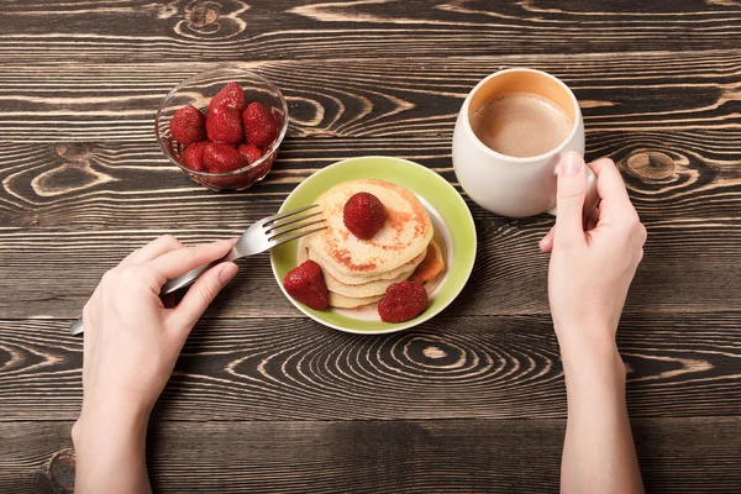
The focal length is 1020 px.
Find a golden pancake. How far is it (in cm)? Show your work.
Position in the image: (377, 248)
Opposite edges: (309, 251), (429, 216)
Size in pixels = √((429 - 309)² + (251 - 216)²) = 125 px
Actual size ≈ 9.2 cm
Depth = focal length × actual size / size in pixels = 1020 × 9.2 / 125 = 75.1 cm
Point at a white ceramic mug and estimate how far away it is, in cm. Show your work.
Position in the image: (510, 171)
Opposite edges: (513, 216), (520, 68)
Size in pixels = √((520 - 513)² + (216 - 68)²) = 148 px
Actual size ≈ 10.4 cm
Depth = focal length × actual size / size in pixels = 1020 × 10.4 / 148 = 71.7 cm
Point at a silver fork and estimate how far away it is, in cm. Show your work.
Position in the image: (247, 246)
Opposite edges: (72, 332), (319, 211)
Size in pixels = √((319 - 72)² + (332 - 211)²) = 275 px
Actual size ≈ 20.7 cm
Depth = focal length × actual size / size in pixels = 1020 × 20.7 / 275 = 76.8 cm
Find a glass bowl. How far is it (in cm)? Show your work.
Position in the image: (200, 101)
Opposite edges: (166, 96), (277, 148)
Size in pixels = √((277 - 166)² + (148 - 96)²) = 123 px
Actual size ≈ 9.8 cm
Depth = focal length × actual size / size in pixels = 1020 × 9.8 / 123 = 81.3 cm
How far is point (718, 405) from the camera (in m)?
0.764
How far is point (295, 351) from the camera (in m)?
0.777
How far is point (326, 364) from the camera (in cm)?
77.3
